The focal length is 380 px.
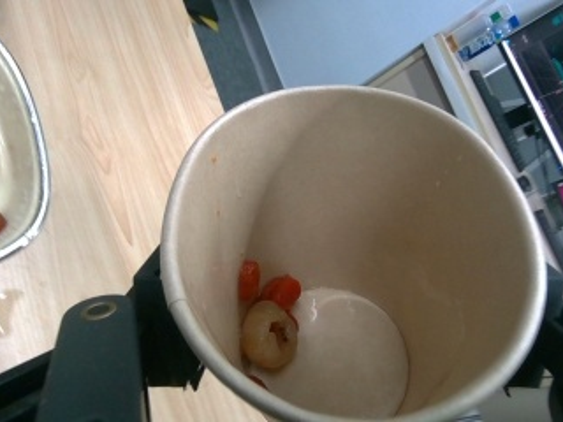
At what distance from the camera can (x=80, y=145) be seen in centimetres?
35.9

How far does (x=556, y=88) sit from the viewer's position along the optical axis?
1425mm

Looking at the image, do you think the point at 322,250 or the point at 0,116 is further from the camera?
the point at 0,116

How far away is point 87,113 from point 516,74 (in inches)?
66.07

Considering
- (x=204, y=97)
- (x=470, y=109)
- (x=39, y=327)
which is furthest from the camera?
(x=470, y=109)

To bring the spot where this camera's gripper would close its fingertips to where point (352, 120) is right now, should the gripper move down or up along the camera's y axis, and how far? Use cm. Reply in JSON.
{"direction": "up", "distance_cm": 3.2}

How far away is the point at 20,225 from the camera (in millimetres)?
186

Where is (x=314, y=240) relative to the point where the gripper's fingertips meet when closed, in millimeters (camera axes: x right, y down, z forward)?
(-1, 5, 34)

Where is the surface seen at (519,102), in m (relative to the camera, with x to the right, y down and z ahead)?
(1.115, -0.506, 1.727)

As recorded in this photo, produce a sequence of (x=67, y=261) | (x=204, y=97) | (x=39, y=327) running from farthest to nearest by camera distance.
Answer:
(x=204, y=97) → (x=67, y=261) → (x=39, y=327)

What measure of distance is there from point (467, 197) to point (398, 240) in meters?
0.040

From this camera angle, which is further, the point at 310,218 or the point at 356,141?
the point at 310,218

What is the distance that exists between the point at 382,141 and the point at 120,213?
31.0 centimetres

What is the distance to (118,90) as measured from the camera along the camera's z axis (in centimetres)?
41.3

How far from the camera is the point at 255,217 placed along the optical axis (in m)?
0.122

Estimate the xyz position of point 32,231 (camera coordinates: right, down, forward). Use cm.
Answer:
(-11.7, 1.0, 18.4)

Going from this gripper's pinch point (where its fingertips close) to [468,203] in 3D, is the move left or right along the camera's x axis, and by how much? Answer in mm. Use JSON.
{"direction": "right", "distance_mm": 31}

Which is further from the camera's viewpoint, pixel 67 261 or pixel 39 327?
pixel 67 261

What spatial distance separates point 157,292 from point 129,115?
0.380 metres

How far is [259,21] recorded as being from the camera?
1.741 meters

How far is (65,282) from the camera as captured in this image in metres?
0.307

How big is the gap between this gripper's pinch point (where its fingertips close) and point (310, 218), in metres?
0.027

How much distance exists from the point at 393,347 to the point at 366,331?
0.45 inches

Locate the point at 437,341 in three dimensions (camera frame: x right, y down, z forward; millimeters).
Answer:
(45, 38, 108)

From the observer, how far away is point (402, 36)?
1.363 m

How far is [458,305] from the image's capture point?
94 mm
